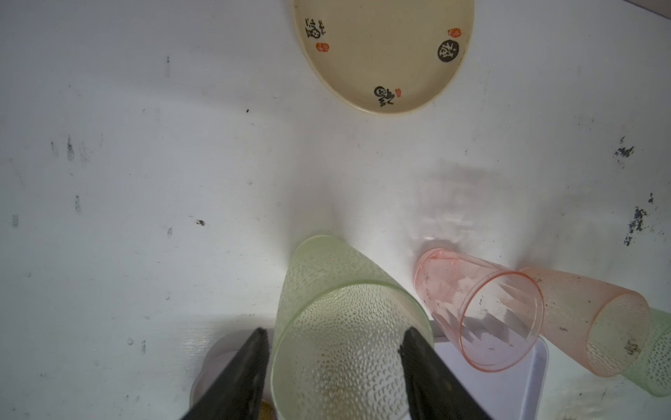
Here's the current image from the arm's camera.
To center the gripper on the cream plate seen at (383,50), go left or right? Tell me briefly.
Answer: To grasp the cream plate seen at (383,50), the jaws have to slide right.
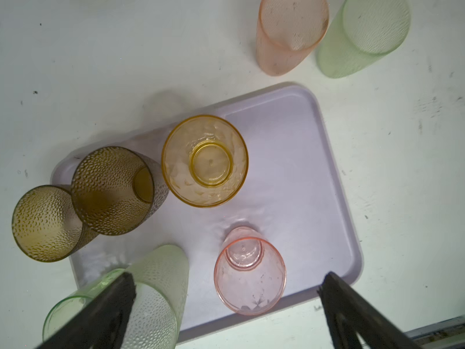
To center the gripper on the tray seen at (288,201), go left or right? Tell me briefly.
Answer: To grasp the tray seen at (288,201), the jaws have to slide right.
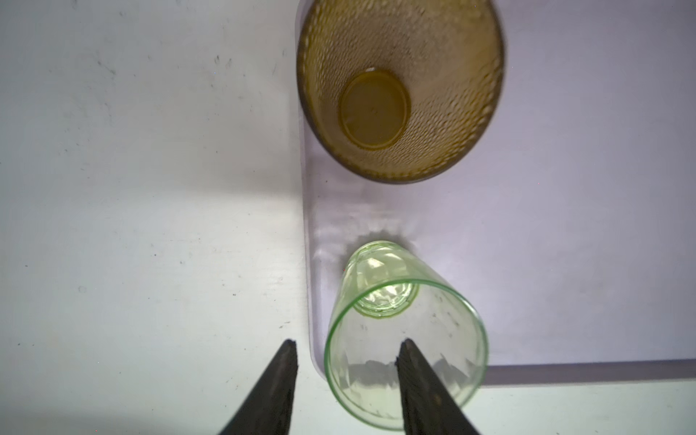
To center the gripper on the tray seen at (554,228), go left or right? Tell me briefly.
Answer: To grasp the tray seen at (554,228), the jaws have to slide right.
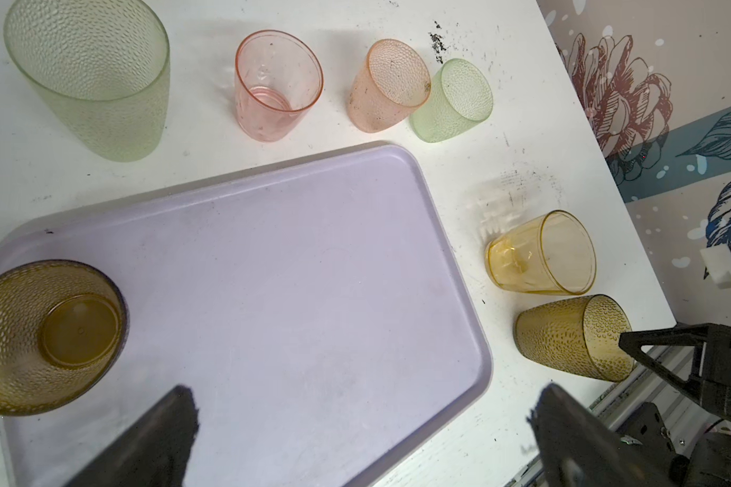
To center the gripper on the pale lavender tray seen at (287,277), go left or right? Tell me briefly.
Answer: To grasp the pale lavender tray seen at (287,277), the jaws have to slide left.
